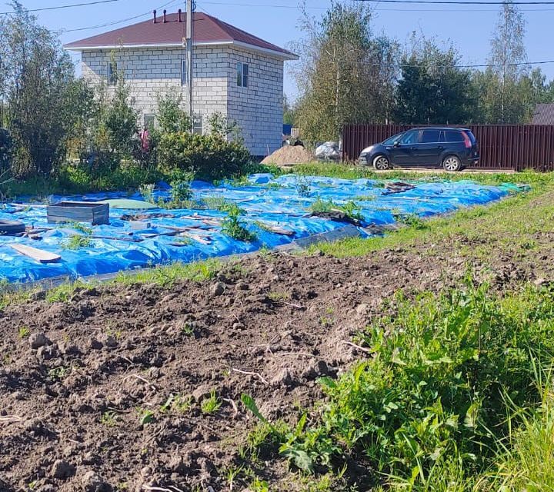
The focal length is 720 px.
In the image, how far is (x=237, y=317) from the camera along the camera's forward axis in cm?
571

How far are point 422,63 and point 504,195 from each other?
80.2 ft

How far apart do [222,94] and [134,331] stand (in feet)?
95.8

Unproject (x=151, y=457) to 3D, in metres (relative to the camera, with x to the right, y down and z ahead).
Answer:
(-0.62, 1.04, 3.55)

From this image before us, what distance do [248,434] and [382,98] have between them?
3859cm

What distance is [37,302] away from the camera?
644 cm

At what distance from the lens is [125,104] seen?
70.0ft

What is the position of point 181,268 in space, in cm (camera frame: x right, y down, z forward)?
(-111, 26, 833)

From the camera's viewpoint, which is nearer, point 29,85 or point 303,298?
point 303,298

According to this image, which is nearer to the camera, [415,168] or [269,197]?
[269,197]

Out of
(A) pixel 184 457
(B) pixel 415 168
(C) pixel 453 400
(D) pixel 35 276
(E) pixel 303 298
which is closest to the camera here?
(A) pixel 184 457

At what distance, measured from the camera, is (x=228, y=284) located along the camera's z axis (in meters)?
7.04

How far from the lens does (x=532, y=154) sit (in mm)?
28781

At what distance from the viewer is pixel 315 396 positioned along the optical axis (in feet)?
13.8

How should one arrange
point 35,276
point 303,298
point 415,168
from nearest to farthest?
point 303,298
point 35,276
point 415,168

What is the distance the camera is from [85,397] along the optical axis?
163 inches

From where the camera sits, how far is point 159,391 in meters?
4.27

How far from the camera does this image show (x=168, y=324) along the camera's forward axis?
17.9 feet

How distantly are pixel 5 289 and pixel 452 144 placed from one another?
22.1 meters

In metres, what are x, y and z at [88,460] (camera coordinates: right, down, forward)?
(-0.90, 1.03, 3.44)

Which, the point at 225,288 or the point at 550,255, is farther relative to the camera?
the point at 550,255

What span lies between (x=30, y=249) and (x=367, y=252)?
14.3 ft

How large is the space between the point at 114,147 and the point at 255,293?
15523mm
